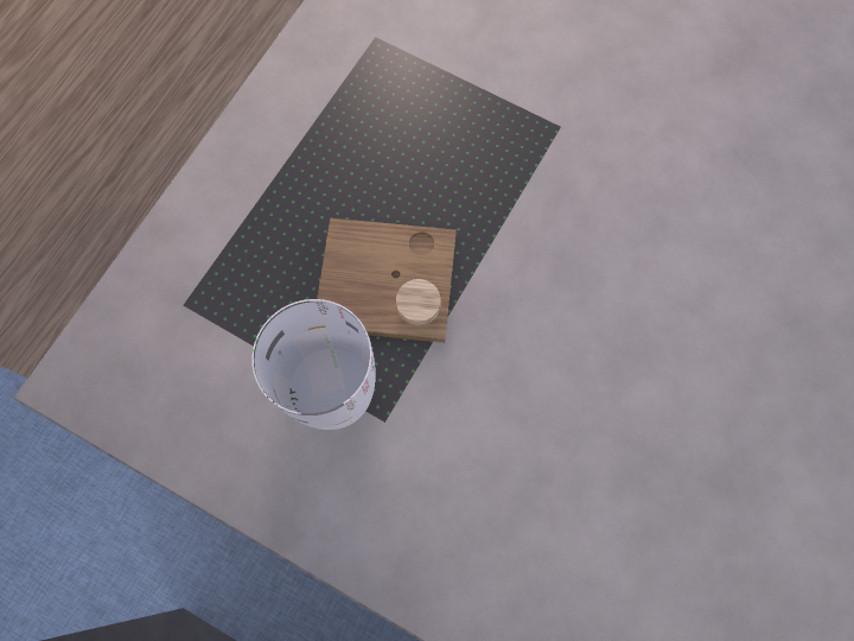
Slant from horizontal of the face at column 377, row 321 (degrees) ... 0
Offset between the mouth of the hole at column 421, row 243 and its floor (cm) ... 0.5
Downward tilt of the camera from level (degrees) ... 72
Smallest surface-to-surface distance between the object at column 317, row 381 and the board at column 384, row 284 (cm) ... 1.3
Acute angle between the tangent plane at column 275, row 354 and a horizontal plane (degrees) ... 87
